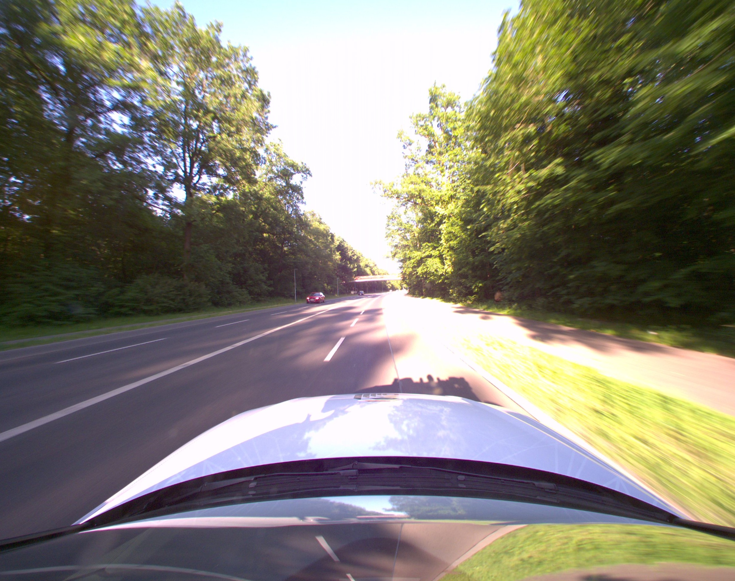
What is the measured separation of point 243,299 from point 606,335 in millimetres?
31534

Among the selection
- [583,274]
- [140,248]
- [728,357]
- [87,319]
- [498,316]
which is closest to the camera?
[728,357]

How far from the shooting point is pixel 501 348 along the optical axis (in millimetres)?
6858

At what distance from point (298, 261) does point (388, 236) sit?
637 inches

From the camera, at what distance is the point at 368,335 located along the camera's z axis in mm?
9467

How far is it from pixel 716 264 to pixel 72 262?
2740cm

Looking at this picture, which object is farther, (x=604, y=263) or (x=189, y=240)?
(x=189, y=240)

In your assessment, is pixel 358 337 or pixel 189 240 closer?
pixel 358 337

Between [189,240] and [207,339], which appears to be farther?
[189,240]

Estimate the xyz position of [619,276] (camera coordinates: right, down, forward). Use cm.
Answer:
(883, -45, 986)

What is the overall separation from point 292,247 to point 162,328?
36166mm

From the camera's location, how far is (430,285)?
4555 centimetres

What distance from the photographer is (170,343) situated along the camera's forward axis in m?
8.33

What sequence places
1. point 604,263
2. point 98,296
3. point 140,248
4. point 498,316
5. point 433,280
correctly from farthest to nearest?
point 433,280 → point 140,248 → point 98,296 → point 498,316 → point 604,263

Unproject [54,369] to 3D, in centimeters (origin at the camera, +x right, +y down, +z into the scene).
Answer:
(-643, 161, 557)

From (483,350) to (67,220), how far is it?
2280 cm

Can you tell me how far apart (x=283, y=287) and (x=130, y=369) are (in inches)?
1603

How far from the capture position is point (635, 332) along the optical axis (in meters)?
7.85

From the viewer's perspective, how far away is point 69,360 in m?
6.31

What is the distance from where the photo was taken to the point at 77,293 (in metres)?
14.3

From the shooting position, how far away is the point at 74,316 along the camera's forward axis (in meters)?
14.4

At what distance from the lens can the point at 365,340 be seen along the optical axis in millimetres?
8484

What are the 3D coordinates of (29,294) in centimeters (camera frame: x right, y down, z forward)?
(-1717, 26, 1377)
